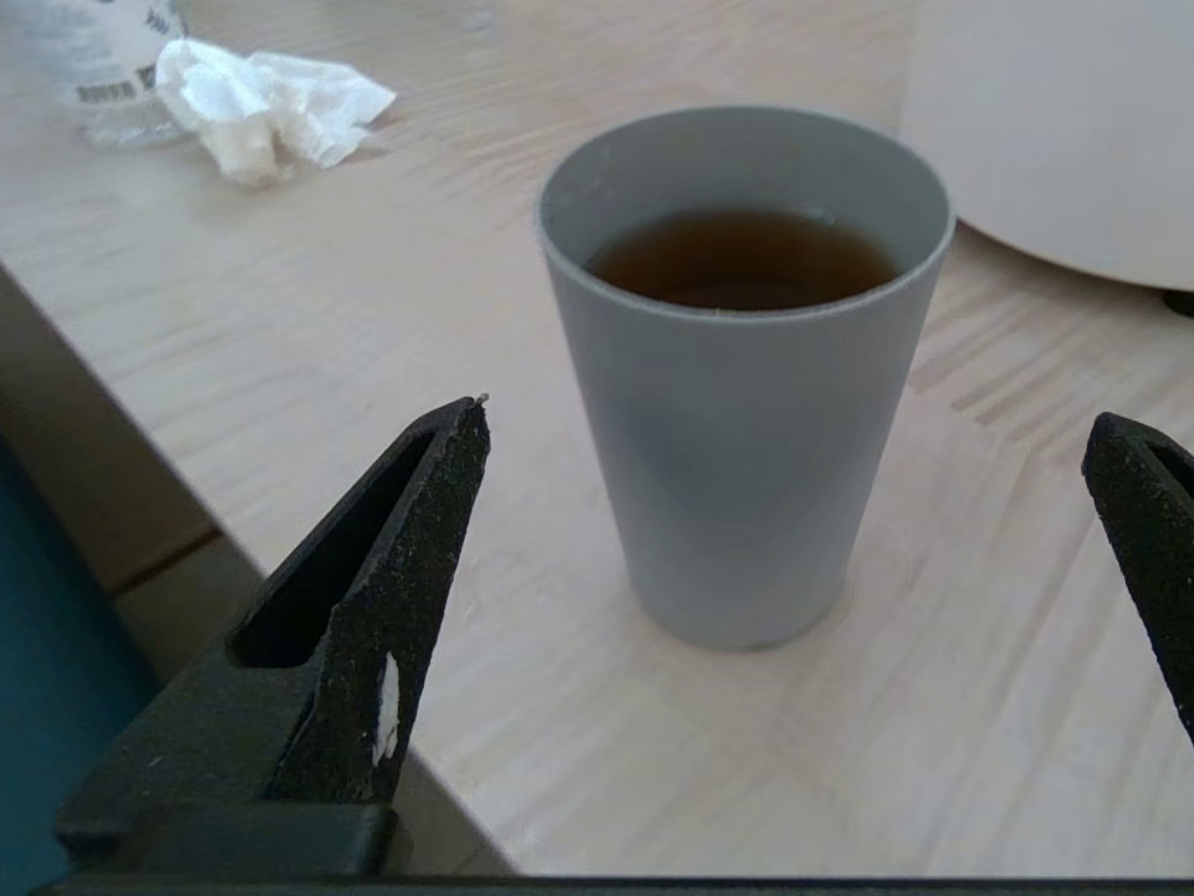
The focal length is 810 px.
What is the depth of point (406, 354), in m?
0.31
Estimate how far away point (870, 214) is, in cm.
18.0
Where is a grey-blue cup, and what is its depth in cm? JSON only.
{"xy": [744, 373], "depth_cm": 14.7}
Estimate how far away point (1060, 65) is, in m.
0.28
